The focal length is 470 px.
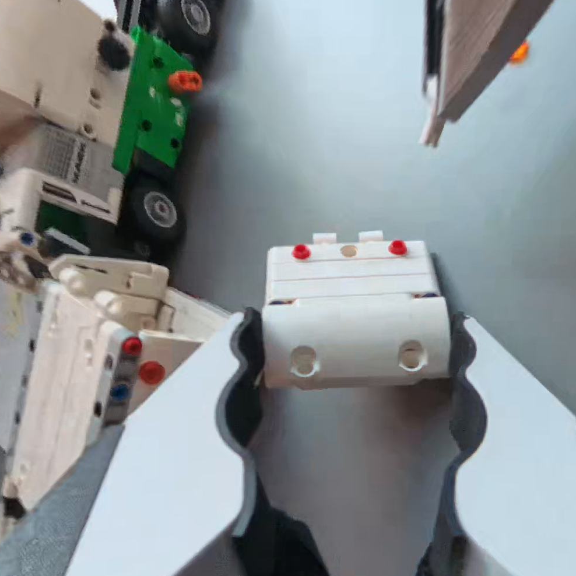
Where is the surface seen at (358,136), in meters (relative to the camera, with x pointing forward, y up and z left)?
(0.203, 0.059, -0.032)

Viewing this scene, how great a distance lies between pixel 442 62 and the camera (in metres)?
0.111

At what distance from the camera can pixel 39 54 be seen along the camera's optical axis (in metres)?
0.228

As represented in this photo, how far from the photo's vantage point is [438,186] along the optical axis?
16.9cm

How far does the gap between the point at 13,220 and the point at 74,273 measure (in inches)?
1.66

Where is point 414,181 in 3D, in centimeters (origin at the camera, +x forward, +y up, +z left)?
(17.7, 3.7, -4.9)

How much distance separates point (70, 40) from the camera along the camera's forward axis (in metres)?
0.236

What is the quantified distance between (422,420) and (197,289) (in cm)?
14.2

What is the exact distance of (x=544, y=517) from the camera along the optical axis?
0.208ft

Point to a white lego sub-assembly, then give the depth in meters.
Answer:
[350,309], 0.138 meters

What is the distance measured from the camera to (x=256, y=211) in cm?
23.4

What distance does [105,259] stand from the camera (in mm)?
219

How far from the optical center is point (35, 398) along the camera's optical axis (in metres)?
0.197
